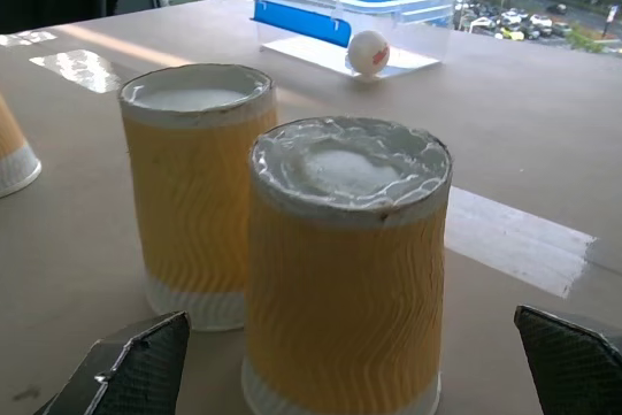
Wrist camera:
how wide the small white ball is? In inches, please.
1.5 inches
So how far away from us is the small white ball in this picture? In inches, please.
15.9 inches
